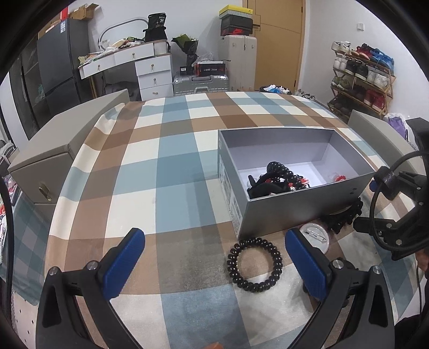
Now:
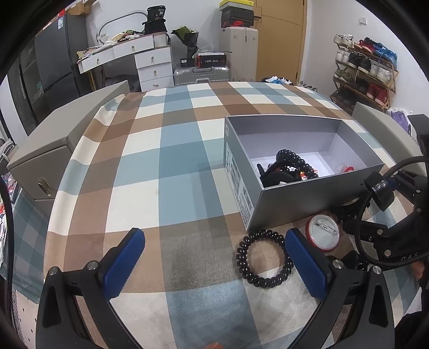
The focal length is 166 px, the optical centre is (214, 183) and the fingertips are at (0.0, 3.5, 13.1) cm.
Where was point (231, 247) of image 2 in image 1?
[223, 253]
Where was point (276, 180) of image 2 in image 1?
[266, 190]
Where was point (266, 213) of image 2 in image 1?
[255, 222]
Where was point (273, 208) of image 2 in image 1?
[261, 218]
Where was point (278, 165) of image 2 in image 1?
[268, 176]
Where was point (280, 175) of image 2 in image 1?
[269, 186]
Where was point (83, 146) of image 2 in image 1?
[83, 154]
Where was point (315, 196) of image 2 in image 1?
[305, 206]
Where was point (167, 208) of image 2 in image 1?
[163, 216]
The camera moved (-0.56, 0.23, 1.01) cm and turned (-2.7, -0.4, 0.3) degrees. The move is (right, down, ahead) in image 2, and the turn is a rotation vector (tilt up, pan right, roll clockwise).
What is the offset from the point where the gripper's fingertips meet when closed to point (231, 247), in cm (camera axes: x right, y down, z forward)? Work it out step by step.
Same point in image 1: (223, 253)
Lens distortion: small
With the camera's turn undone = (223, 253) rotated by (2.7, 0.4, -0.3) degrees = (224, 244)
Parallax in x = 224 − 231 = -7 px, too small to triangulate
Estimated depth ≈ 13.5 cm
Right of the camera ≈ 1.5 cm
Down from the camera ≈ 5.5 cm
Offset = (right, down, depth) − fingertips = (1.5, 5.5, 13.5) − (0.0, 3.5, 13.1) = (1.5, 2.0, 0.4) cm
Would closing now pinch that exact spot? no
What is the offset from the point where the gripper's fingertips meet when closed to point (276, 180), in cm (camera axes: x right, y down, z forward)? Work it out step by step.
Same point in image 1: (266, 190)
Lens distortion: too large to triangulate
Estimated depth ≈ 13.2 cm
Right of the camera ≈ 5.2 cm
Down from the camera ≈ -0.3 cm
Offset = (right, down, depth) − fingertips = (5.2, -0.3, 13.2) − (0.0, 3.5, 13.1) = (5.2, -3.8, 0.1) cm
Would closing now pinch that exact spot? no
